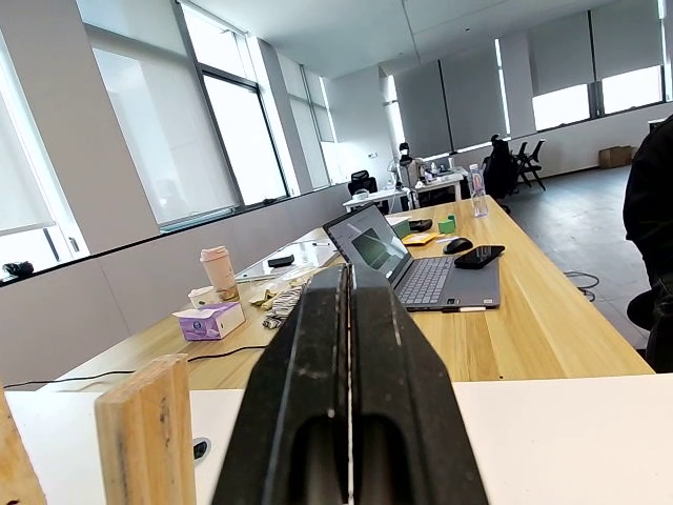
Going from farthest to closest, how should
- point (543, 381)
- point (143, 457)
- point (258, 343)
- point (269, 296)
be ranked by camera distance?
point (269, 296) → point (258, 343) → point (543, 381) → point (143, 457)

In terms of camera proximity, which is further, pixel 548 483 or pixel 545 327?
pixel 545 327

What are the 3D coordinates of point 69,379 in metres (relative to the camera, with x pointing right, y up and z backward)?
(-0.681, -0.294, -0.792)

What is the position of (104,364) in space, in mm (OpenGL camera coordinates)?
(-626, -270, -836)

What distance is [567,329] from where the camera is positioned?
505mm

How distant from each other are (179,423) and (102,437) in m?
0.032

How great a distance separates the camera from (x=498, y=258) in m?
0.900

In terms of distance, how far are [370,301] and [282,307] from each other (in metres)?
0.791

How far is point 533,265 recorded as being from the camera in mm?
794

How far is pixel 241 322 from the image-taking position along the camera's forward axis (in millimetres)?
890

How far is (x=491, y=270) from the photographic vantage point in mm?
808

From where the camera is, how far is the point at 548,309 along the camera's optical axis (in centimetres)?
57.4

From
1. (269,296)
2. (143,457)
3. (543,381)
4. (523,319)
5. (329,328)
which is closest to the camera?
(329,328)

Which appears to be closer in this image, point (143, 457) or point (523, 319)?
point (143, 457)

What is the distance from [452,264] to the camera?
3.054 feet

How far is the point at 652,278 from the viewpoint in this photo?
2.758 feet

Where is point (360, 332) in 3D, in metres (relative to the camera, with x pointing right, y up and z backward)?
(0.003, -0.015, -0.066)

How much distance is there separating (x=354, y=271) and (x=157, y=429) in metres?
0.130

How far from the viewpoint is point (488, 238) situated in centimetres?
112.8

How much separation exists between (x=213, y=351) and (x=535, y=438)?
2.149ft

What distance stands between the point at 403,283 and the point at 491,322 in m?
0.310

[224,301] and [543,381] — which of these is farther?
[224,301]

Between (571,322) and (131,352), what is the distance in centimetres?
102.8
